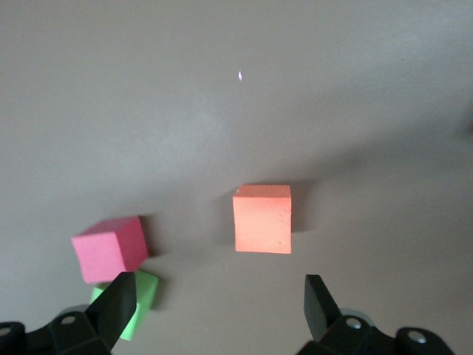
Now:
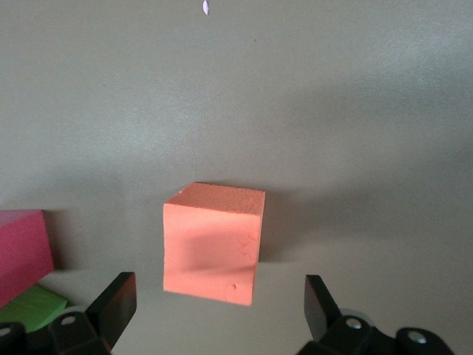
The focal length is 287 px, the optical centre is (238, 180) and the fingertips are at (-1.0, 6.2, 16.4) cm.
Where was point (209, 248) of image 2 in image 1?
[262, 221]
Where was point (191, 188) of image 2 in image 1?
[242, 188]
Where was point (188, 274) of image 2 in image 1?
[250, 239]
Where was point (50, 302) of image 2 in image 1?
[147, 280]
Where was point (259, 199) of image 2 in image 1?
[287, 189]
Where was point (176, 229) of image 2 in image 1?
[241, 212]
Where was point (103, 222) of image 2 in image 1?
[182, 219]
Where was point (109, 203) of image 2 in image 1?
[184, 206]
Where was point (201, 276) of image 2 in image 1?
[258, 240]
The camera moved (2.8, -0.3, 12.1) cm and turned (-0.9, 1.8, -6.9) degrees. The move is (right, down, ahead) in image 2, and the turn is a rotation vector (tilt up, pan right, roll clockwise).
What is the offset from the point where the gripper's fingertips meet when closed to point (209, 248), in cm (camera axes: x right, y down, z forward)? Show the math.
Same point in image 1: (262, 221)
Lens distortion: small
Corrected for the turn = (262, 221) rotated by (0.9, -1.8, 6.9) degrees = (248, 218)
Parallax in x = 248 - 209 = 39 px
Pixels from centre = 248 - 238 = 10 px
Depth = (focal length * move right - pixels from centre * move ahead) / parallax = (287 * 2.8 - 10 * 12.1) / 39 = (803.6 - 121) / 39 = 682.6 / 39 = 17.5 cm
Right of the camera = (x - centre x) * depth / focal length = (209 - 238) * 17.5 / 287 = -1.8 cm
Down from the camera = (y - centre y) * depth / focal length = (248 - 180) * 17.5 / 287 = 4.1 cm
Offset = (right, down, depth) - fingertips = (-1.8, 4.1, 17.5) - (-1.0, 6.2, 16.4) = (-0.8, -2.1, 1.1) cm
Between the fingers? no
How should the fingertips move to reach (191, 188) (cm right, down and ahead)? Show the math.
Same point in image 1: (242, 188)
Lens distortion: small
Corrected for the turn = (242, 188) rotated by (0.9, -1.8, 6.9) degrees = (232, 183)
Parallax in x = 232 - 191 = 41 px
Pixels from centre = 232 - 238 = -6 px
Depth = (focal length * move right - pixels from centre * move ahead) / parallax = (287 * 2.8 - (-6) * 12.1) / 41 = (803.6 - (-72.6)) / 41 = 876.2 / 41 = 21.4 cm
Right of the camera = (x - centre x) * depth / focal length = (191 - 238) * 21.4 / 287 = -3.5 cm
Down from the camera = (y - centre y) * depth / focal length = (188 - 180) * 21.4 / 287 = 0.6 cm
Offset = (right, down, depth) - fingertips = (-3.5, 0.6, 21.4) - (-1.0, 6.2, 16.4) = (-2.5, -5.6, 5.0) cm
Between the fingers? no
